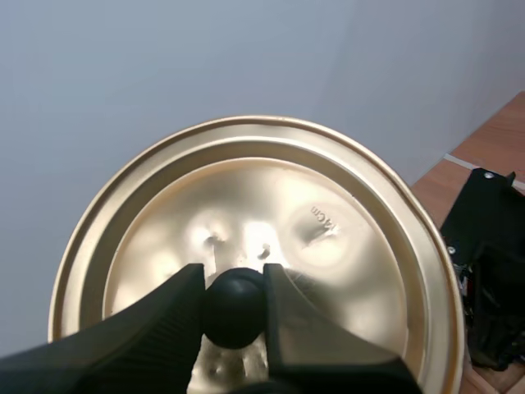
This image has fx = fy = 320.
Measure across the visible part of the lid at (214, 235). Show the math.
True size: about 15.0 cm
Edge pixels: (83, 217), (452, 269)
Apparent size = sqrt((452 - 83)^2 + (269 - 217)^2) = 373 px
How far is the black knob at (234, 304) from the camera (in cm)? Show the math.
True size: about 2.7 cm
Edge pixels: (234, 268), (234, 348)
Apparent size = 348 - 268 = 80 px
Distance = focal length * true size / apparent size = 320 * 2.7 / 80 = 10.8 cm
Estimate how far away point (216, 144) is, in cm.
14.3
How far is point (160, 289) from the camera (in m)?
0.09
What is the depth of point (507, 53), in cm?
56.2
